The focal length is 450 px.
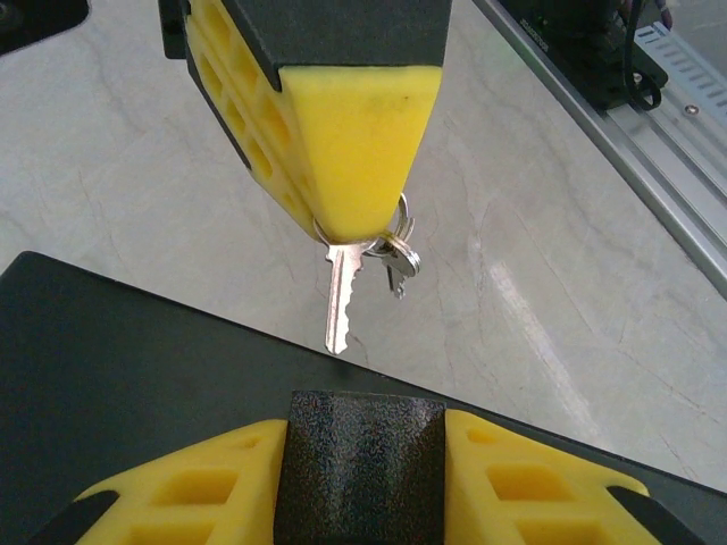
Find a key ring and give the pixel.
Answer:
[400, 227]

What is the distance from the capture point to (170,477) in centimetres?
6.9

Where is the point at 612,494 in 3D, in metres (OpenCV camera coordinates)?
(0.035, 0.030, 0.061)

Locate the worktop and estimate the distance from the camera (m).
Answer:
(545,260), 0.311 m

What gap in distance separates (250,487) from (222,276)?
261mm

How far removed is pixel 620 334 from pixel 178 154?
0.35 m

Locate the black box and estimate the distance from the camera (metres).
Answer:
[361, 471], 0.082 metres

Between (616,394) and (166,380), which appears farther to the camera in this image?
(616,394)

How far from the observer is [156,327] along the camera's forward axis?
0.370 feet

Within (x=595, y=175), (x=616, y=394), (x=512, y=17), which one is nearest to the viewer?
(x=616, y=394)

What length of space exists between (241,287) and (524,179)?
0.23 metres

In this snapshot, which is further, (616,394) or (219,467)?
(616,394)

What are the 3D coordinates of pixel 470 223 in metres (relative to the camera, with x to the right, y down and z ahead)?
(0.083, -0.037, 0.326)

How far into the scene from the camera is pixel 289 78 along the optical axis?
7.9cm

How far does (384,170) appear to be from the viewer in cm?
9.5

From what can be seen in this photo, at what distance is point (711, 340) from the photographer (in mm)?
283

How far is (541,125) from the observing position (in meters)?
0.36

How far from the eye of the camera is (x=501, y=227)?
0.32 m

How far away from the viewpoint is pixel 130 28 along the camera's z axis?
43.2cm

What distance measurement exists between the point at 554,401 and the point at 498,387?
0.113 ft
